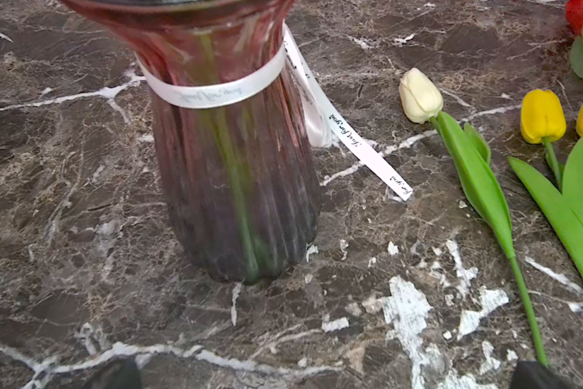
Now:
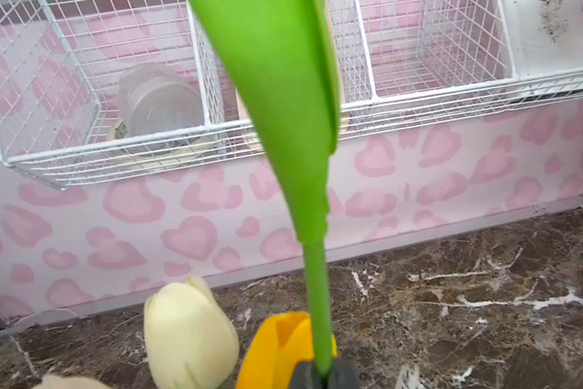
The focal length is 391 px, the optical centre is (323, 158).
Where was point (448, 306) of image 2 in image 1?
out of view
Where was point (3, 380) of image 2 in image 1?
out of view
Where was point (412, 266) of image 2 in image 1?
out of view
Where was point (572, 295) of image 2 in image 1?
out of view
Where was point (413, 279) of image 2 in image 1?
out of view
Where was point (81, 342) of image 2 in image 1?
out of view
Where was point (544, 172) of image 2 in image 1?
out of view
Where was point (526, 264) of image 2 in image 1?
out of view
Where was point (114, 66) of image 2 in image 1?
out of view
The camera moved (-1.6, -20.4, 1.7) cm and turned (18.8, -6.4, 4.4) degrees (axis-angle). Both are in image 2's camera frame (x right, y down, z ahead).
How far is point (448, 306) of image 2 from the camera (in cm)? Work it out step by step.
Same point in image 1: out of view, so can't triangulate
Depth ≈ 47.8 cm
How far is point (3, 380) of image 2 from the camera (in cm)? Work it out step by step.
Same point in image 1: out of view, so can't triangulate
Depth ≈ 45.9 cm
